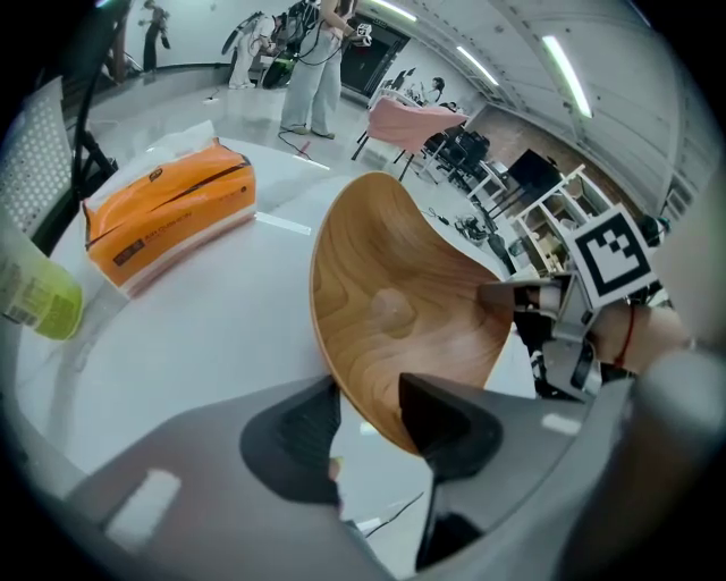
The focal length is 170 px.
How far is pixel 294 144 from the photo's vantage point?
1.020m

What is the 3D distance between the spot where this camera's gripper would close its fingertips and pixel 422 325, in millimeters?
102

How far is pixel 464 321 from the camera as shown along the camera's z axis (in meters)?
0.194

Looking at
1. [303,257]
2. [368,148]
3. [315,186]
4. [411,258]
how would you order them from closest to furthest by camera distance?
[303,257] < [411,258] < [315,186] < [368,148]

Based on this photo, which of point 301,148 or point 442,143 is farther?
point 442,143

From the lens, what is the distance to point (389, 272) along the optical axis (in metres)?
0.198

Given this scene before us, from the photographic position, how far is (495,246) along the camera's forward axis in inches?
84.65

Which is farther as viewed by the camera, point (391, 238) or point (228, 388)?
point (391, 238)

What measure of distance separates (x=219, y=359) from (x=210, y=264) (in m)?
0.089

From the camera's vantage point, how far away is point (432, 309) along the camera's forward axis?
0.674ft

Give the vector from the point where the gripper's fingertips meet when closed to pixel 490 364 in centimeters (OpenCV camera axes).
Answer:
(12.2, 2.6, 4.1)

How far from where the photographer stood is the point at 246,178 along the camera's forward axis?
12.2 centimetres

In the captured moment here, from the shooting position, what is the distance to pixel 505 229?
2.594 m

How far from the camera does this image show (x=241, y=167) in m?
0.112

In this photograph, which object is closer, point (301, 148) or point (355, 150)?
point (301, 148)

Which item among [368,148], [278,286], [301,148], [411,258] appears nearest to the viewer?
[278,286]

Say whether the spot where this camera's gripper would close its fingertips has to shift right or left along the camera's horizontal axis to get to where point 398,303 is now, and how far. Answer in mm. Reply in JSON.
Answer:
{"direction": "right", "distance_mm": 28}

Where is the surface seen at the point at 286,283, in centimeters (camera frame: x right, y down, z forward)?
(-8.3, -0.7, 16.2)

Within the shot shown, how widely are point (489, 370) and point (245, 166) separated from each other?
0.311m

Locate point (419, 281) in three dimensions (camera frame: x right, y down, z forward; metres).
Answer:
(0.064, -0.010, 0.211)

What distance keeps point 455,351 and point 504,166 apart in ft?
15.569

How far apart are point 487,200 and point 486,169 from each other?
66.9 centimetres

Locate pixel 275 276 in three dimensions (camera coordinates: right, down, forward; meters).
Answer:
(-0.094, -0.014, 0.159)

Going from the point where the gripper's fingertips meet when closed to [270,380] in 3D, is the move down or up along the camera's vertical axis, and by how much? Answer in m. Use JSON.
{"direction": "down", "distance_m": 0.022}

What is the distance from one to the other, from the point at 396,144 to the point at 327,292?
1.677m

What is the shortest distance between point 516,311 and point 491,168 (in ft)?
15.225

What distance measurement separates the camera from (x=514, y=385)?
0.967ft
